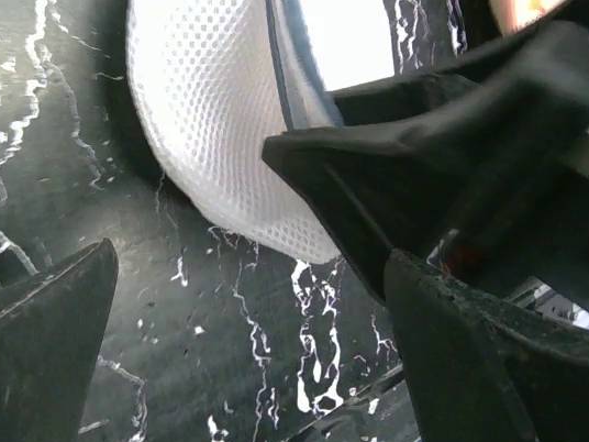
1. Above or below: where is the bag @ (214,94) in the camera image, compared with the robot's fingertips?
In the camera image, the bag @ (214,94) is above the robot's fingertips.
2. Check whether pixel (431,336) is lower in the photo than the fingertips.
Yes.
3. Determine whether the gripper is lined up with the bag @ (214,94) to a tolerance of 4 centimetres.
yes
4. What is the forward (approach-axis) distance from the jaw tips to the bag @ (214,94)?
The gripper's remaining advance to be level with the bag @ (214,94) is 7.3 centimetres.
